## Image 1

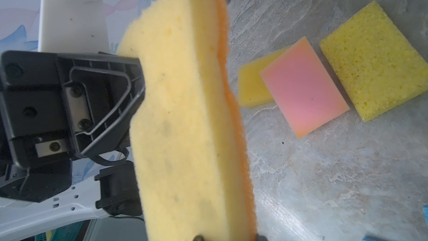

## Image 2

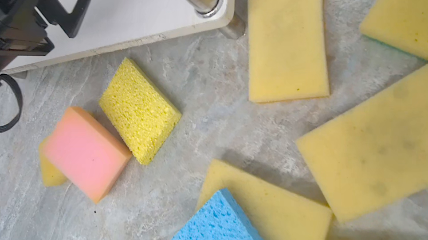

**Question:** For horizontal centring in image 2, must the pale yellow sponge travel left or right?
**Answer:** Right

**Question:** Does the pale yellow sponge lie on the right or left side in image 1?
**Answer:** Right

